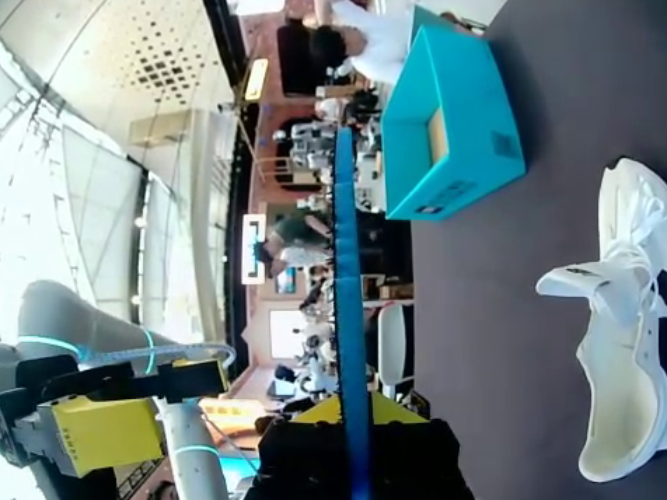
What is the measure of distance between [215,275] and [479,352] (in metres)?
7.32

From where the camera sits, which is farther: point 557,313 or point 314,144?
point 314,144

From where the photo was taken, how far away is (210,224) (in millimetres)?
6902

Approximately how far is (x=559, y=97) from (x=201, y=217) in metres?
6.93

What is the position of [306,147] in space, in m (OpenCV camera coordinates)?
(-0.470, -1.702, 4.693)

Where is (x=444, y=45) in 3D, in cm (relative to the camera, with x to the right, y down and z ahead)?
(18.1, -36.8, 40.1)

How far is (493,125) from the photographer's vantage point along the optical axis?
378mm

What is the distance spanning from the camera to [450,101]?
0.38 meters

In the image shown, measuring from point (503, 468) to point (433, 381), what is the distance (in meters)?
0.37

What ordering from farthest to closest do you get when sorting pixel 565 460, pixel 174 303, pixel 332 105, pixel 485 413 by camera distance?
pixel 174 303 → pixel 332 105 → pixel 485 413 → pixel 565 460

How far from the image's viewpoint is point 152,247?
5.60m

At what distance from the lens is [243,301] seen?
23.496 ft

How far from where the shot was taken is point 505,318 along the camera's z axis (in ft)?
1.42

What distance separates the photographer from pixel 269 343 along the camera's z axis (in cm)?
699.3

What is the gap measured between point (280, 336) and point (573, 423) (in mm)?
7154

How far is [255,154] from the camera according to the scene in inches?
279.12

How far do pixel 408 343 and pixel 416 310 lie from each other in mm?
546

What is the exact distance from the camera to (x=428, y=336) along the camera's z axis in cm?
79.0

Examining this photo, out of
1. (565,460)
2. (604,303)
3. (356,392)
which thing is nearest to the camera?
(356,392)

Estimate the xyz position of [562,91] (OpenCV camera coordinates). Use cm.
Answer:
(29.8, -23.0, 26.7)

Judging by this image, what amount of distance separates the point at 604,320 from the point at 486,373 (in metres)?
0.38

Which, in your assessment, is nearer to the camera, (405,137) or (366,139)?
(405,137)

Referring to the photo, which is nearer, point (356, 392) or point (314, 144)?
point (356, 392)
